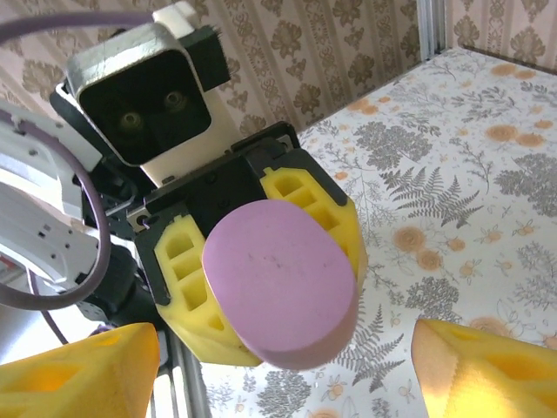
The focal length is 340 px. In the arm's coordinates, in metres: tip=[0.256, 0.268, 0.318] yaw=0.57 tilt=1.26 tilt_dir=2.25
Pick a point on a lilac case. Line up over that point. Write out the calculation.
Lilac case: at (278, 292)
Where the gripper would land: (287, 340)
Offset right in the picture ≈ -0.001 m
Offset up in the picture ≈ 0.015 m
Picture right, in the arm's axes = (cos(yaw), sin(yaw)) = (cos(0.57), sin(0.57)) = (0.842, 0.540)
Picture up, in the arm's axes = (-sin(yaw), cos(yaw)) = (-0.540, 0.842)
Move = offset right × picture right + offset up × picture up = -0.001 × (0.842, 0.540) + 0.015 × (-0.540, 0.842) = (-0.009, 0.012) m
New position = tip + move = (0.256, 0.268) + (-0.009, 0.012) = (0.247, 0.280) m
Length of the move = √((-0.009)² + 0.012²) = 0.015 m
Lined up before moving (within 0.02 m)? 0.015 < 0.02, so yes
